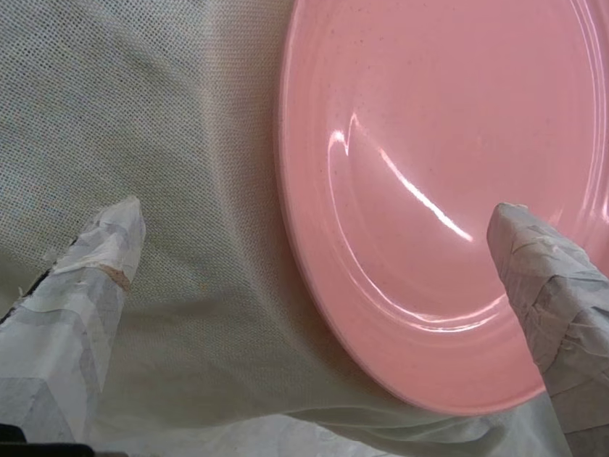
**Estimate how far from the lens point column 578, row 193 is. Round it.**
8 in

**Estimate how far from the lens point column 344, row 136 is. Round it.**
6 in

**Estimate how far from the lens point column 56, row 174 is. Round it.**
5 in

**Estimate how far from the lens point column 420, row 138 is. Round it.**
6 in

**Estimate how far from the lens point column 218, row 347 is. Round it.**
6 in

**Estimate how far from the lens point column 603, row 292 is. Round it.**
4 in

